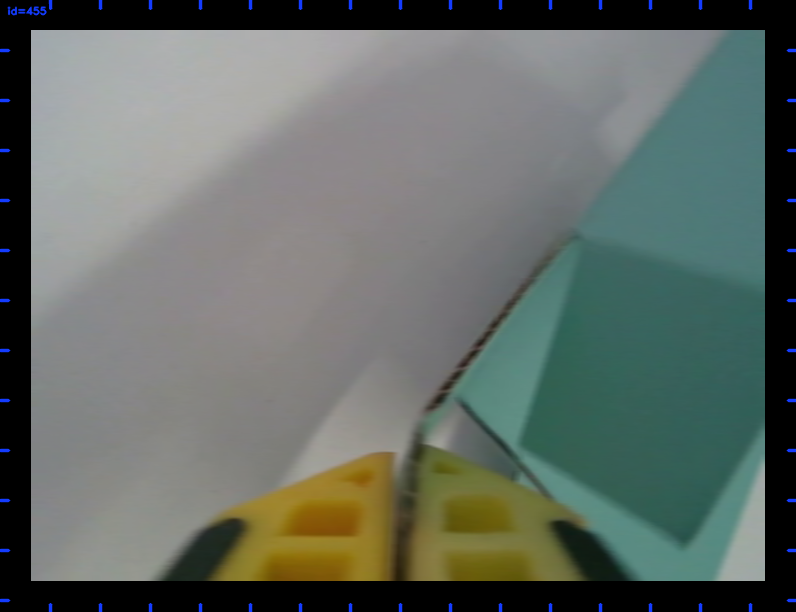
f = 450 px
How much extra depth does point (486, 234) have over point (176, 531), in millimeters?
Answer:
74 millimetres
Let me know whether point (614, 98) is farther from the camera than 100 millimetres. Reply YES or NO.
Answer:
YES
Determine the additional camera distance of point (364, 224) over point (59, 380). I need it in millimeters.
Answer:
53 millimetres
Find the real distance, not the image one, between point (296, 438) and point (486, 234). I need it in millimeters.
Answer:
140 millimetres
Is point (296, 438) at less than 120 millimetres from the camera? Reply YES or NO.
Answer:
NO
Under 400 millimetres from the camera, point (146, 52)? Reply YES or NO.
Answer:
YES
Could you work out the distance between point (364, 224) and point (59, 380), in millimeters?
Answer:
140 millimetres
